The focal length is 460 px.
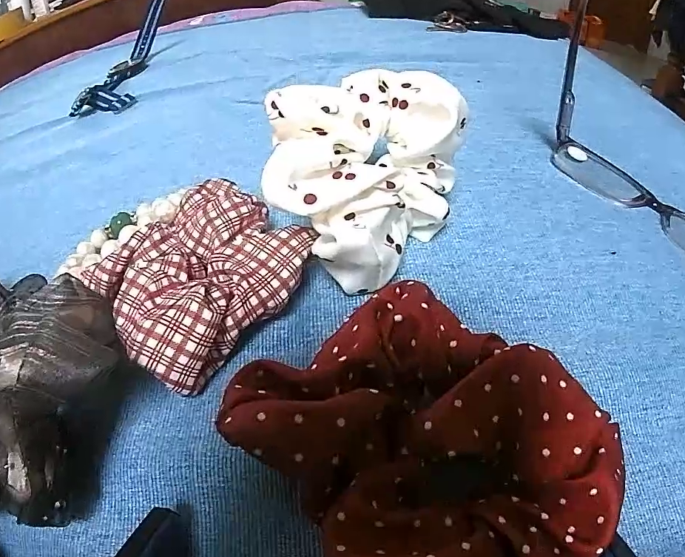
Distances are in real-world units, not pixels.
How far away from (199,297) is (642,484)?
0.14 m

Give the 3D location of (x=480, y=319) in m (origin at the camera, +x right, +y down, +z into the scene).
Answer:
(0.047, 0.013, 0.149)

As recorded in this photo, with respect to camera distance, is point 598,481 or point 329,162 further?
point 329,162

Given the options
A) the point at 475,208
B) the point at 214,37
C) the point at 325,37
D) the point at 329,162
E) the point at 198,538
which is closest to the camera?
the point at 198,538

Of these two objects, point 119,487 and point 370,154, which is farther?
point 370,154

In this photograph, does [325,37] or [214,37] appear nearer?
[325,37]

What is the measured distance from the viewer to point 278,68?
0.35 metres

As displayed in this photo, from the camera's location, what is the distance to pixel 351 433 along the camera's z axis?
87mm

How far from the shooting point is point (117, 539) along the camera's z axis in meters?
0.10

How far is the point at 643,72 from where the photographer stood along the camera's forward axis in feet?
9.63

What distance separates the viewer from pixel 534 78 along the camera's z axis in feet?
1.10

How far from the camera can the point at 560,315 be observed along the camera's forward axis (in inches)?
5.89

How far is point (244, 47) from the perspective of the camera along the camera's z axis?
1.377 ft

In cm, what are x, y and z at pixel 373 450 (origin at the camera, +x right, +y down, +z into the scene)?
(0.6, 3.5, 8.9)

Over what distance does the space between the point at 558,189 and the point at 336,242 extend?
5.39 inches

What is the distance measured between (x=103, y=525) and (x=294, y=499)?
5.9 centimetres

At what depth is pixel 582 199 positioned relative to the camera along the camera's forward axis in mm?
204

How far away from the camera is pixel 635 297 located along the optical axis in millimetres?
155

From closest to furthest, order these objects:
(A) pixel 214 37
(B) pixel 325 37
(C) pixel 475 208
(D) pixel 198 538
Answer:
(D) pixel 198 538
(C) pixel 475 208
(B) pixel 325 37
(A) pixel 214 37

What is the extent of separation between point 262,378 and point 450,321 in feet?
0.15

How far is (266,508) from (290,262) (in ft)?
0.25

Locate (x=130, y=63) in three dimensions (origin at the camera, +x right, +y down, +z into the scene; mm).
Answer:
(-227, -245, 416)

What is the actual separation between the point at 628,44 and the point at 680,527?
4.92 meters
